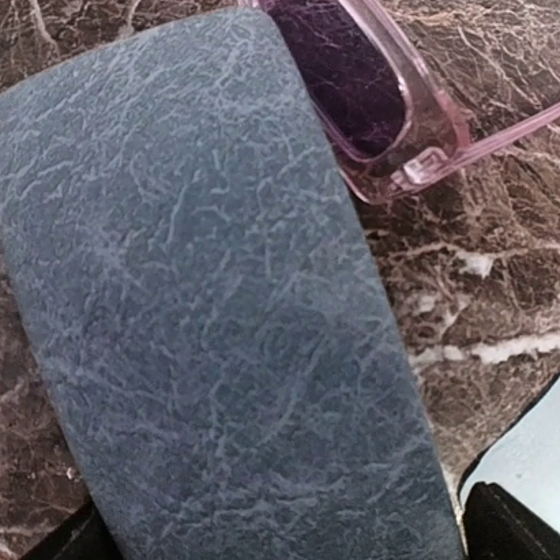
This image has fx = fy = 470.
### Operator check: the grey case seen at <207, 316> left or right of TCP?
Left, judging by the image.

